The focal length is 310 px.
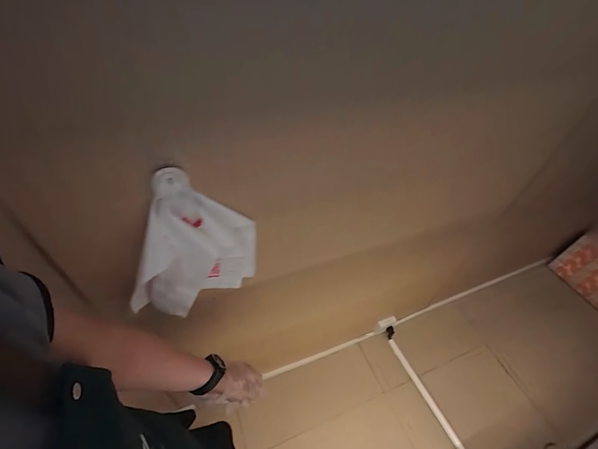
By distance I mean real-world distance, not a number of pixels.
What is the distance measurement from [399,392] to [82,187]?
1484 mm

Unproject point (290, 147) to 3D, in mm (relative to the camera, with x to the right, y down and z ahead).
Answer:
(-11, -108, 427)

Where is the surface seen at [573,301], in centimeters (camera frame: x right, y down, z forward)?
(148.3, 41.8, 165.8)

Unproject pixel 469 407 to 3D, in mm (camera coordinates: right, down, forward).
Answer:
(772, 826, 1386)

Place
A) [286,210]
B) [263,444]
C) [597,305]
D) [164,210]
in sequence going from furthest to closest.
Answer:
1. [597,305]
2. [263,444]
3. [286,210]
4. [164,210]

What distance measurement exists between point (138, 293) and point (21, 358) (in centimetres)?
36.7

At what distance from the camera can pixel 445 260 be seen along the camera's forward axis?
117.9cm

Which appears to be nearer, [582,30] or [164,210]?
[164,210]

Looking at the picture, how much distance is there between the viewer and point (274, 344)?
1.11 m

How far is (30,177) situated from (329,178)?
0.40 metres

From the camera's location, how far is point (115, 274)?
50.8cm

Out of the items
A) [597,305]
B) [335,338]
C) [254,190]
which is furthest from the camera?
[597,305]

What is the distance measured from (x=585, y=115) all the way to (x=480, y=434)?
128.8cm

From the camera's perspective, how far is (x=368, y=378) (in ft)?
4.63

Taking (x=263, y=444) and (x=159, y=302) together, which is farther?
(x=263, y=444)

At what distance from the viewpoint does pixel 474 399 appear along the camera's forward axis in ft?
4.62

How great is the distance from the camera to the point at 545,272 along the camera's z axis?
68.42 inches

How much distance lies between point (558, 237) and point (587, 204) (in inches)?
10.37

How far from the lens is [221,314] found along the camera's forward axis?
0.80m

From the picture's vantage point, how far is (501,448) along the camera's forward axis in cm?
127.1

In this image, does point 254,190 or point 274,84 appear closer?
point 274,84

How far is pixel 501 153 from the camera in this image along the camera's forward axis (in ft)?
2.93

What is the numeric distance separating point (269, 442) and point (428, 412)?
2.295ft
